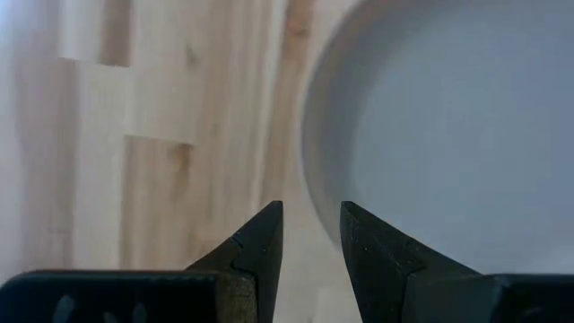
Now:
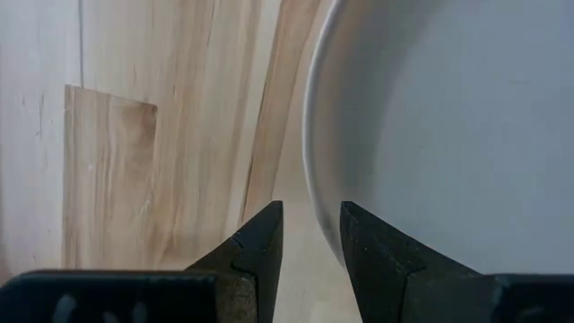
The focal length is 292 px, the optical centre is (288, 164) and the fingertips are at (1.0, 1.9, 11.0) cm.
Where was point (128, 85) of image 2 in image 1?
[171, 131]
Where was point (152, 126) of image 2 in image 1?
[190, 160]
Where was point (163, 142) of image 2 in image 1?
[198, 171]
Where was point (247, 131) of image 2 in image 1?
[259, 159]
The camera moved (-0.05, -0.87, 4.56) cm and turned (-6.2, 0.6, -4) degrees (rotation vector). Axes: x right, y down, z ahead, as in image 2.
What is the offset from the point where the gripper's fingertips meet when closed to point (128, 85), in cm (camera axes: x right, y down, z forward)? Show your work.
In image 1: (171, 131)
Lens distortion: small
Corrected for the turn = (171, 131) rotated by (6.2, -0.6, 4) degrees = (169, 90)
Parallax in x = 169 - 128 = 41 px
Pixels from centre = 169 - 288 = -119 px
Depth = (focal length * move right - pixels from centre * move ahead) / parallax = (292 * (-0.05) - (-119) * 4.56) / 41 = (-14.6 - (-542.64)) / 41 = 528.04 / 41 = 12.9 cm
Right of the camera = (x - centre x) * depth / focal length = (128 - 288) * 12.9 / 292 = -7.1 cm
Down from the camera = (y - centre y) * depth / focal length = (85 - 164) * 12.9 / 292 = -3.5 cm
Offset = (right, down, depth) - fingertips = (-7.1, -3.5, 12.9) - (1.0, 1.9, 11.0) = (-8.1, -5.4, 1.9) cm
Would the fingertips close on that exact spot? no
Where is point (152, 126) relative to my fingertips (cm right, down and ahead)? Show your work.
In image 1: (190, 160)
Lens distortion: small
Corrected for the turn = (190, 160) rotated by (6.2, -0.6, 4) degrees = (187, 121)
Parallax in x = 187 - 152 = 35 px
Pixels from centre = 187 - 288 = -101 px
Depth = (focal length * move right - pixels from centre * move ahead) / parallax = (292 * (-0.05) - (-101) * 4.56) / 35 = (-14.6 - (-460.56)) / 35 = 445.96 / 35 = 12.7 cm
Right of the camera = (x - centre x) * depth / focal length = (152 - 288) * 12.7 / 292 = -5.9 cm
Down from the camera = (y - centre y) * depth / focal length = (126 - 164) * 12.7 / 292 = -1.7 cm
Offset = (right, down, depth) - fingertips = (-5.9, -1.7, 12.7) - (1.0, 1.9, 11.0) = (-6.9, -3.6, 1.7) cm
Would the fingertips close on that exact spot? no
